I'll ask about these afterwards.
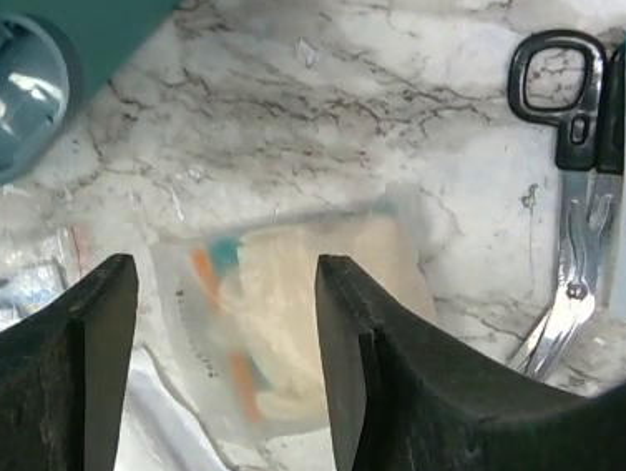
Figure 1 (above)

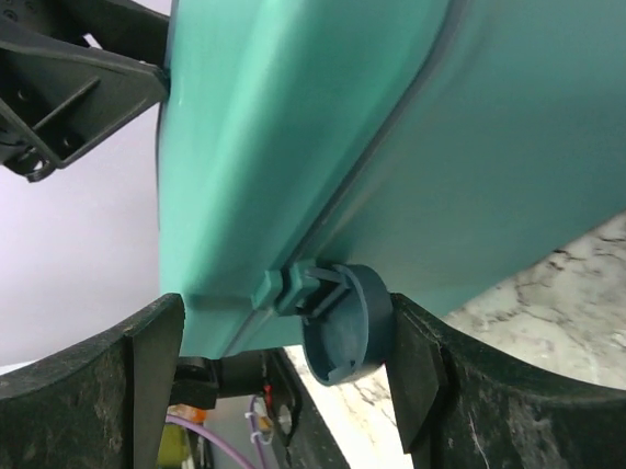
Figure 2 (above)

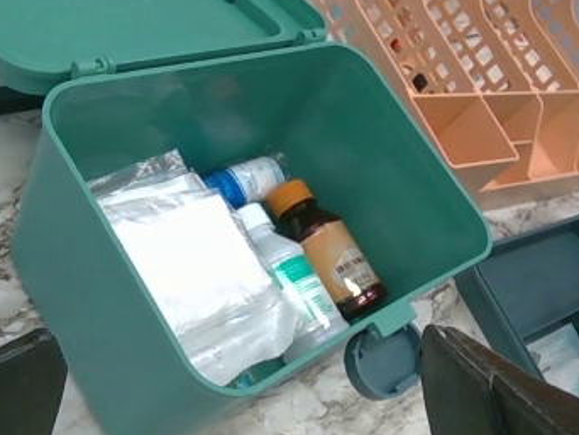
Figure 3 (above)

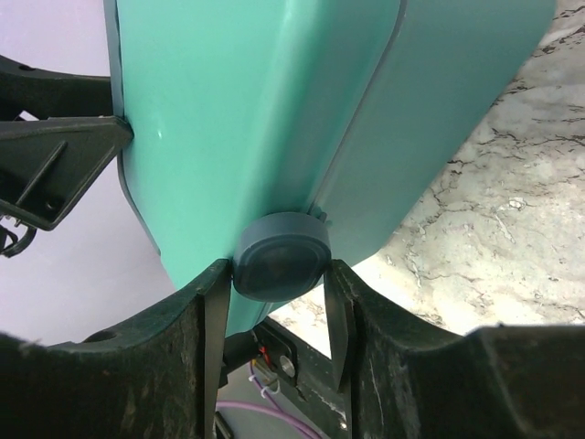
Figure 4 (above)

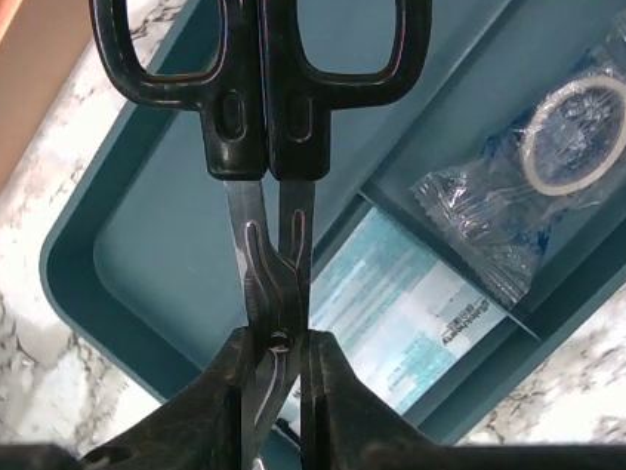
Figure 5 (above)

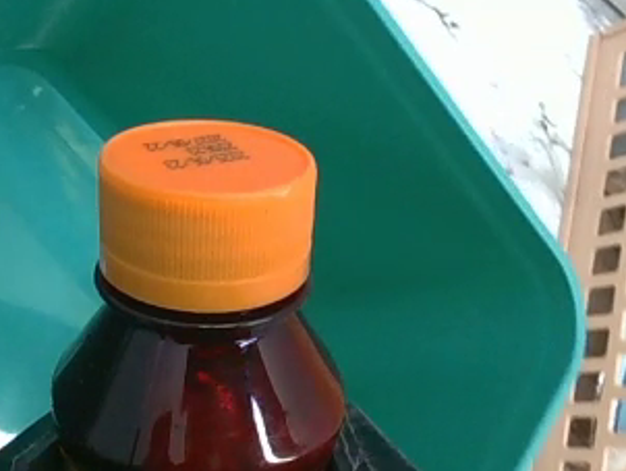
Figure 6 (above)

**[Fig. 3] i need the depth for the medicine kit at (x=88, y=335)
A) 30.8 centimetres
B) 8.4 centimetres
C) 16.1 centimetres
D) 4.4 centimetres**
A) 30.8 centimetres

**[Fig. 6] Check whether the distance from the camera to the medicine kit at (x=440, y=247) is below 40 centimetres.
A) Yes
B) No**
A) Yes

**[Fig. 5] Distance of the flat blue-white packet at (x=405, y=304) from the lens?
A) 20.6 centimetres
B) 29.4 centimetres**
A) 20.6 centimetres

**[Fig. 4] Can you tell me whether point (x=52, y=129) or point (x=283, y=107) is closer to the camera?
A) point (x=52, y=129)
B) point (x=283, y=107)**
B) point (x=283, y=107)

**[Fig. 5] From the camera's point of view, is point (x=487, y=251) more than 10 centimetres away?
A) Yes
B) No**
A) Yes

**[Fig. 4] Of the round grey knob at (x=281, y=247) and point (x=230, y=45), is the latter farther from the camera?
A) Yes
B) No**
B) No

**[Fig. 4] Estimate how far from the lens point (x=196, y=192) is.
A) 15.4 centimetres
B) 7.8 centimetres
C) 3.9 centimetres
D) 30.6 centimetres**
A) 15.4 centimetres

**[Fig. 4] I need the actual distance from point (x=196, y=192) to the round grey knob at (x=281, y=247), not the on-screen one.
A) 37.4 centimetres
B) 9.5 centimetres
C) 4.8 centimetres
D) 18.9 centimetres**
C) 4.8 centimetres

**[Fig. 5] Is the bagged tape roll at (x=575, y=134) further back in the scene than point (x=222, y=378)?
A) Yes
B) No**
A) Yes

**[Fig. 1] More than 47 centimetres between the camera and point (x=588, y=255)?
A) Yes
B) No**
B) No

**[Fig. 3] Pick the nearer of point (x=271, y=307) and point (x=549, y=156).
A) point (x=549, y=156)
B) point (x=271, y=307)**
B) point (x=271, y=307)

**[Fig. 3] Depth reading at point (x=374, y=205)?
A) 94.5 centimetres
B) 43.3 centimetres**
B) 43.3 centimetres

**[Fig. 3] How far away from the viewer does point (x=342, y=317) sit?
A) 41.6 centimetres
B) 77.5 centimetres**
A) 41.6 centimetres

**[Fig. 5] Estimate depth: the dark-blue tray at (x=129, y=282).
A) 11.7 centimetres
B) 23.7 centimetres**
B) 23.7 centimetres

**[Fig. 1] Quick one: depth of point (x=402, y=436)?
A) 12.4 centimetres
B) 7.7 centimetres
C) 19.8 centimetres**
B) 7.7 centimetres

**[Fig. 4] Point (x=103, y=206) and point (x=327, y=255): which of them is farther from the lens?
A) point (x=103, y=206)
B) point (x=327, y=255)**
A) point (x=103, y=206)

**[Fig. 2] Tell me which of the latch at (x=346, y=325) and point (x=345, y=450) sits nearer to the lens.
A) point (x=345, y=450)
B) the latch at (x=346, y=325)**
B) the latch at (x=346, y=325)

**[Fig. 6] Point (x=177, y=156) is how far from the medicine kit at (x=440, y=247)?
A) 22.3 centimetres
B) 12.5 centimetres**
B) 12.5 centimetres

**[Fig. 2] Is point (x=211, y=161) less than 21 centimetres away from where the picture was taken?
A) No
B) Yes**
B) Yes

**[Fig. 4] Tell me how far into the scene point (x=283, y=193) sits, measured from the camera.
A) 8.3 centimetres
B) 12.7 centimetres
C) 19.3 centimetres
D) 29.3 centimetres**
B) 12.7 centimetres

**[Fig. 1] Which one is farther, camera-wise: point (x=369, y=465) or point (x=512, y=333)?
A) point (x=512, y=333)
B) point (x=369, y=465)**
A) point (x=512, y=333)

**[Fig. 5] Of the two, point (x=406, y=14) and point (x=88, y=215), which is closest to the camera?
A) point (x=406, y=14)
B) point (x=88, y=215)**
A) point (x=406, y=14)

